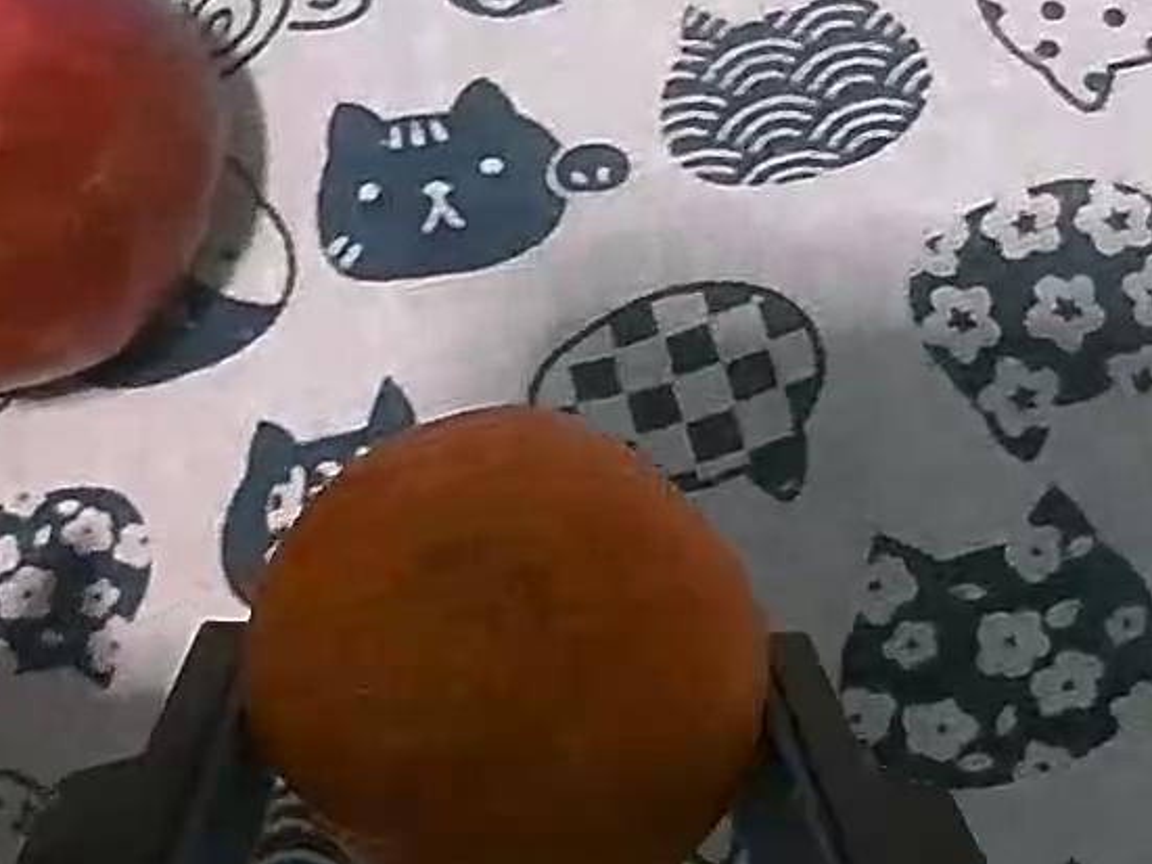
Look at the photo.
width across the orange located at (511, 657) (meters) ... 0.039
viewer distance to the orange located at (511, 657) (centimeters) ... 9.4
